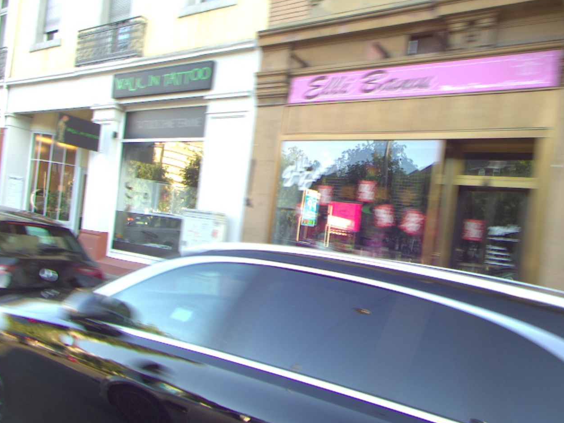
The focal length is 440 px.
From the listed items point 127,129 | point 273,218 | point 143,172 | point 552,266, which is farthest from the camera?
point 143,172

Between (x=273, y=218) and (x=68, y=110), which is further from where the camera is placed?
(x=68, y=110)

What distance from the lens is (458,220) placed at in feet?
21.2

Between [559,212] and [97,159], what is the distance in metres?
9.29

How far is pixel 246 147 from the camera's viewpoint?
309 inches

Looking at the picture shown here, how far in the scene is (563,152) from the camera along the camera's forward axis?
4.95 m

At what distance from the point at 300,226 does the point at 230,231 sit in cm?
126

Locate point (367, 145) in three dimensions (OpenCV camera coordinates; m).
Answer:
(1.37, -1.01, 7.07)

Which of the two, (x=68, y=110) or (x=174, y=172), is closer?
(x=68, y=110)

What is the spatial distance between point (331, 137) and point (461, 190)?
210 centimetres

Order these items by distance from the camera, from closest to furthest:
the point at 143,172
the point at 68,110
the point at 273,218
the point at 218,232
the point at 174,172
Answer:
the point at 273,218 < the point at 218,232 < the point at 68,110 < the point at 143,172 < the point at 174,172

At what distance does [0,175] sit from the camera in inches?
516

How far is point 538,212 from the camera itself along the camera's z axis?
5053 mm

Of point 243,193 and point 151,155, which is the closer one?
point 243,193

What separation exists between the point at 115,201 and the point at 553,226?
8.76 metres

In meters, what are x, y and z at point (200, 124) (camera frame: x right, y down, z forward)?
(-1.58, -1.63, 8.99)

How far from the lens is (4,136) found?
43.1 feet

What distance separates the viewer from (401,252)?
6.73 m

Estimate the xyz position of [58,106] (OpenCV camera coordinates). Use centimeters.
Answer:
(-554, -249, 1160)

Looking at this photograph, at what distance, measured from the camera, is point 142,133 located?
32.8 feet

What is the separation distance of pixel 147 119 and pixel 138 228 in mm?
2488

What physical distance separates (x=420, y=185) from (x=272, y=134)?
24.8 feet

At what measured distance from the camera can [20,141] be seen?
13.3 metres
